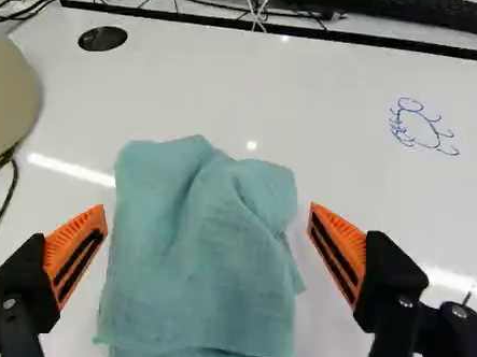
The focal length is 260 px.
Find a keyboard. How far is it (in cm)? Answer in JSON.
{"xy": [388, 2], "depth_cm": 47.4}
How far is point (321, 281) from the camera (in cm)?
21.9
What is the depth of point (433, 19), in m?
0.463
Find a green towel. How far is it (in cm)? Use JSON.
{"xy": [199, 256], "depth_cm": 18.2}
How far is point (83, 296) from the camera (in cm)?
21.5
